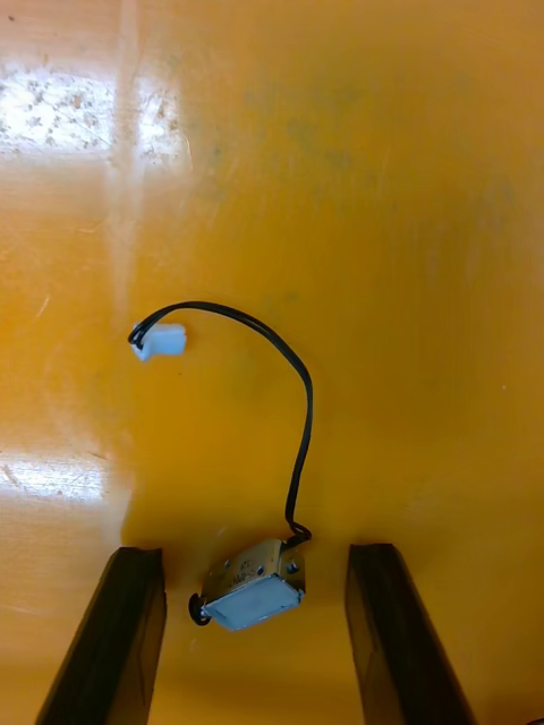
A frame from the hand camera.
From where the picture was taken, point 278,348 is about 0.085 m away.
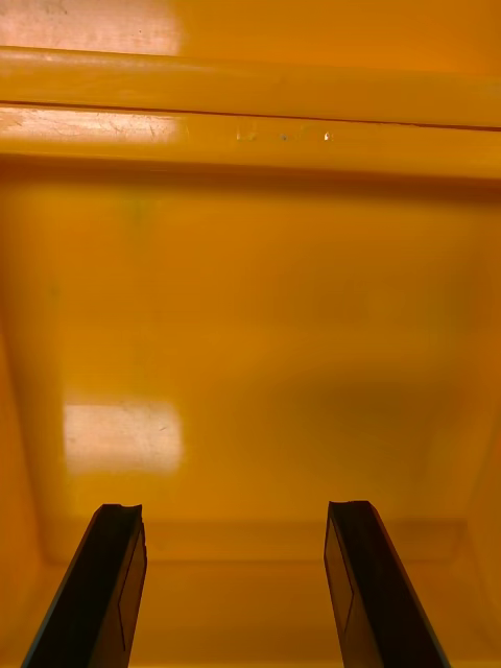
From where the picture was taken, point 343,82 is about 0.129 m away.
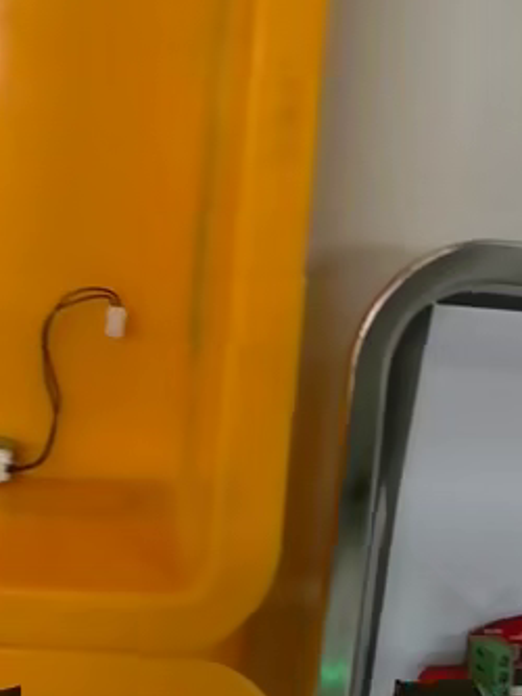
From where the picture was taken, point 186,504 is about 0.236 m away.
